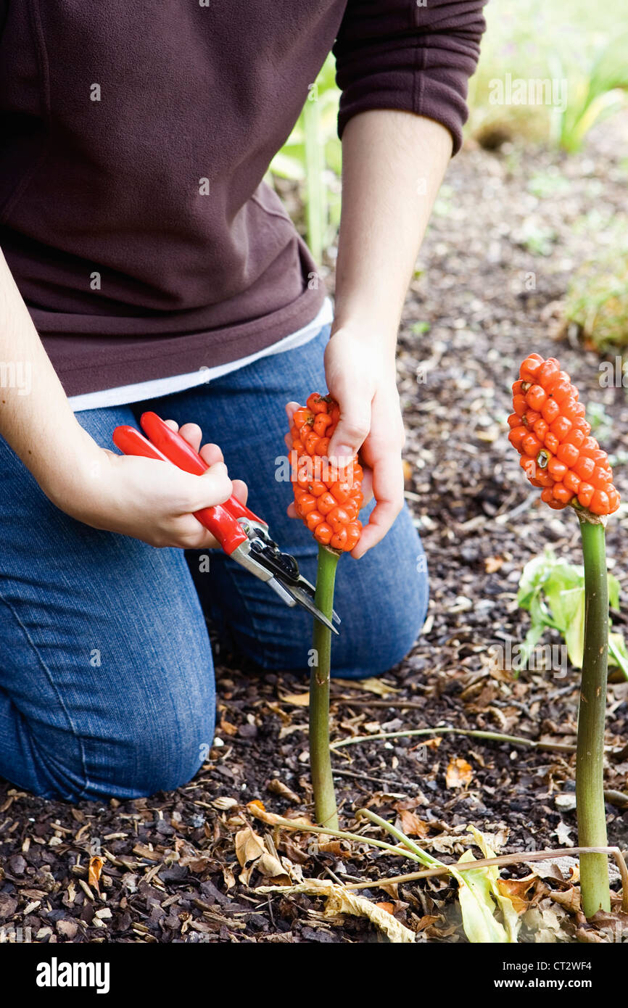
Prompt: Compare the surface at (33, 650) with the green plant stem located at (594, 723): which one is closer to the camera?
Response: the green plant stem located at (594, 723)

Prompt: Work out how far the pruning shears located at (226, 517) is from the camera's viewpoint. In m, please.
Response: approx. 1.023 m

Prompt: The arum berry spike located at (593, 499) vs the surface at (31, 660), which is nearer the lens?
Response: the arum berry spike located at (593, 499)

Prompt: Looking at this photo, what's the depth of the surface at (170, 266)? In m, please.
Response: approx. 1.146 m

